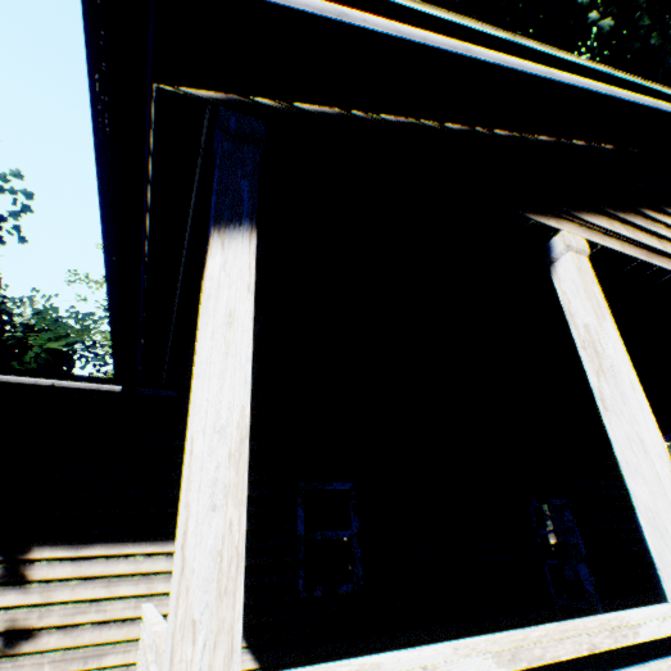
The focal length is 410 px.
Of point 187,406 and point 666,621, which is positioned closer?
point 666,621

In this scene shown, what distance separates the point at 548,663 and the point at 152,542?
546 centimetres

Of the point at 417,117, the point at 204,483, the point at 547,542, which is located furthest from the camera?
the point at 547,542

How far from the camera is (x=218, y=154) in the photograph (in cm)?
211

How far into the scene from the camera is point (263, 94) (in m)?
2.35

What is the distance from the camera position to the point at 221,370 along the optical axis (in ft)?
4.95

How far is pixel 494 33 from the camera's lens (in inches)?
104

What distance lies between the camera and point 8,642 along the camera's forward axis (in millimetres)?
4331

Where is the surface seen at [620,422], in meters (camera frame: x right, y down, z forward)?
(1.76, 0.55, 2.48)

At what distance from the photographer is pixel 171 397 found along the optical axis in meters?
5.14

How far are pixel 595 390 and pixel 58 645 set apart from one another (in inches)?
238

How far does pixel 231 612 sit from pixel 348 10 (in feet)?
8.58

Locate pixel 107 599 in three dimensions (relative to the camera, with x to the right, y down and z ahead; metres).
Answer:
(-2.76, 3.21, 4.82)

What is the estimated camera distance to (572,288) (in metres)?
2.96

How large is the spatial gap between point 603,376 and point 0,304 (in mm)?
39942

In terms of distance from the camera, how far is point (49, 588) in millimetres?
4676

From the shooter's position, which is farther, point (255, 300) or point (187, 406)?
point (187, 406)

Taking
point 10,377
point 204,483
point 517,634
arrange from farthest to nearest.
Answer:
point 10,377, point 517,634, point 204,483

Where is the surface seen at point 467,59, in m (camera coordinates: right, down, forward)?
(0.79, -1.64, 2.55)

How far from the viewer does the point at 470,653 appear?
1404 millimetres

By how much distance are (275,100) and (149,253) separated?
1421mm

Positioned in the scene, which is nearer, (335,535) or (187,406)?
(187,406)

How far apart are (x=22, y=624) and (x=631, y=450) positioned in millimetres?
6186
